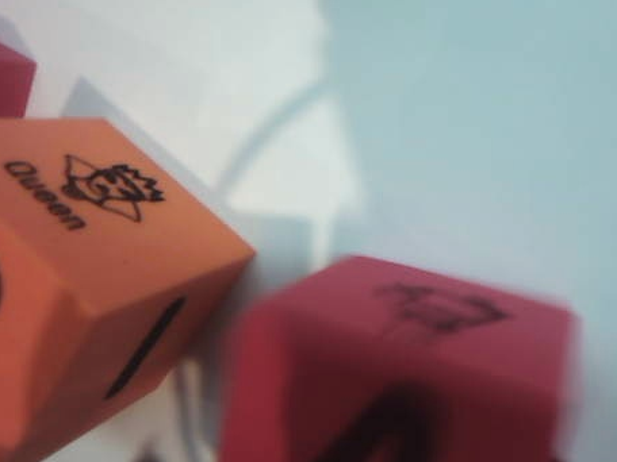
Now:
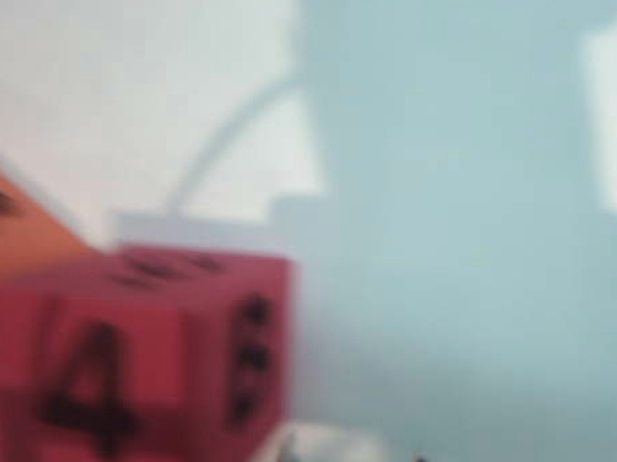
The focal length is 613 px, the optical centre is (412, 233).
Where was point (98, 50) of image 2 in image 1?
[260, 10]
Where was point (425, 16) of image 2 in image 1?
out of view
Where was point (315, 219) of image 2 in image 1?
[524, 224]
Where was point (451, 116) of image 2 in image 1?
out of view
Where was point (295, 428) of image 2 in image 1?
out of view
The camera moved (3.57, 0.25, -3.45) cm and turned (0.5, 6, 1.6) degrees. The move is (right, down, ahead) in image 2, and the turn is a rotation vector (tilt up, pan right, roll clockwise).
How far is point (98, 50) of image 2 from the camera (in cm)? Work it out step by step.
In image 1: (260, 10)
Lens distortion: small
Without the rotation = (260, 10) rotated by (-0.5, -6, -1.6) degrees = (184, 14)
Parallax in x = 184 - 98 = 86 px
Pixels from centre = 184 - 412 = -228 px
Depth = (focal length * move right - pixels from centre * move ahead) / parallax = (613 * 3.57 - (-228) * (-3.45)) / 86 = (2188.41 - 786.6) / 86 = 1401.81 / 86 = 16.3 cm
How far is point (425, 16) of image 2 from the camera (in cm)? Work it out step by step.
In image 1: out of view, so can't triangulate
Depth: about 15.1 cm
